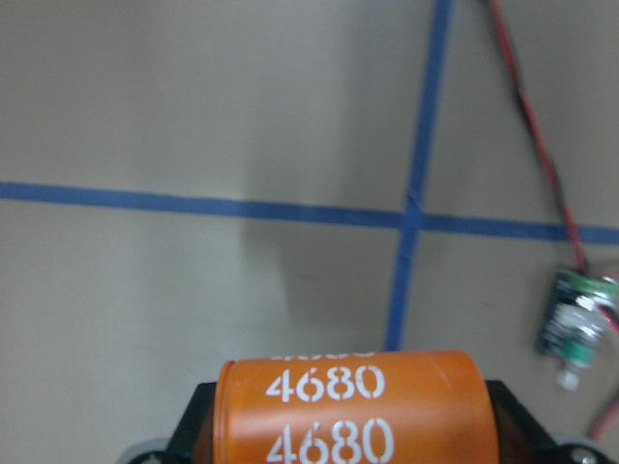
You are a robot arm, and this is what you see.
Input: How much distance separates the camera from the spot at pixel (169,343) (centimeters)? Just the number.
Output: 24.8
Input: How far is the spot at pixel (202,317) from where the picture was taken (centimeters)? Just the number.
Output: 24.5
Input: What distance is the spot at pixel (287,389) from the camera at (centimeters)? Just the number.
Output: 13.3
